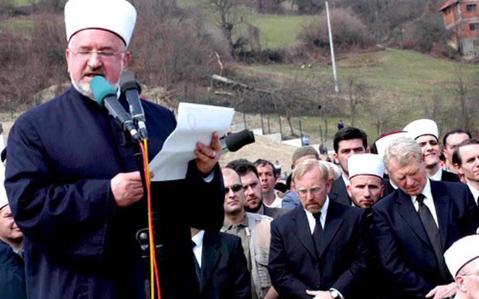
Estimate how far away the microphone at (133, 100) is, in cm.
334.0
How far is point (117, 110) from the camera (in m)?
3.23
